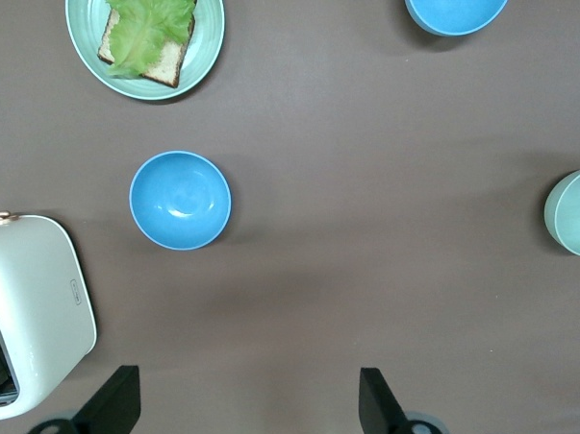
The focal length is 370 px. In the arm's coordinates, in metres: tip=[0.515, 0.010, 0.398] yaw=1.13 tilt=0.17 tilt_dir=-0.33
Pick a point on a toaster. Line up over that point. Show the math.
Toaster: pixel (17, 318)
Going straight down, the gripper lands at: (262, 207)
Offset right in the picture ≈ -0.273 m
Offset up in the picture ≈ -0.087 m
Picture right, in the arm's axes = (cos(yaw), sin(yaw)) = (cos(1.13), sin(1.13)) = (0.427, 0.904)
Picture up, in the arm's axes = (-sin(yaw), cos(yaw)) = (-0.904, 0.427)
Move = offset right · picture right + offset up · picture up = -0.273 · (0.427, 0.904) + (-0.087) · (-0.904, 0.427) = (-0.038, -0.284) m
Goal = tip + move = (0.515, 0.010) + (-0.038, -0.284) = (0.477, -0.274) m
Length of the move = √((-0.038)² + (-0.284)²) = 0.287 m
Already lined up (within 0.02 m)? 0.287 ≥ 0.02, so no
